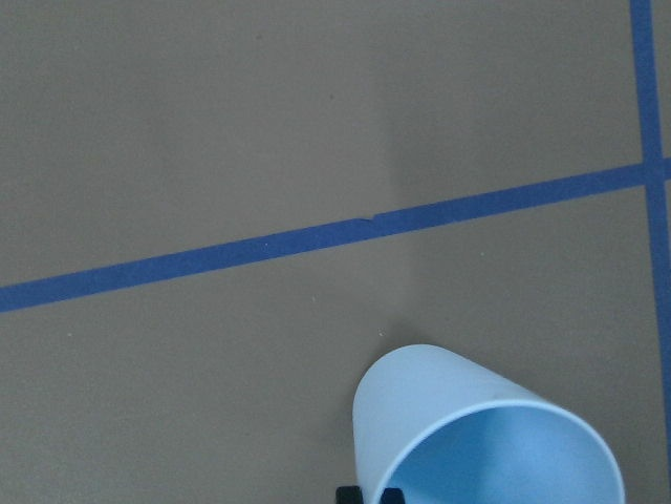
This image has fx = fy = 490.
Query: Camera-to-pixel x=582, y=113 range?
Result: Approx. 213 mm
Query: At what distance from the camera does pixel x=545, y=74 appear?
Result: Approx. 208 mm
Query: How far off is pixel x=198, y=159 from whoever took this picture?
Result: Approx. 194 mm
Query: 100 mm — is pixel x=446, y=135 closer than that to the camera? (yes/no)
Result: No
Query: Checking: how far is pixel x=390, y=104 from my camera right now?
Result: Approx. 201 mm
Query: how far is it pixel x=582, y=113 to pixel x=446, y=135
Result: Approx. 63 mm
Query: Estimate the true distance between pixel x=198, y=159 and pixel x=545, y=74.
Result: Approx. 151 mm
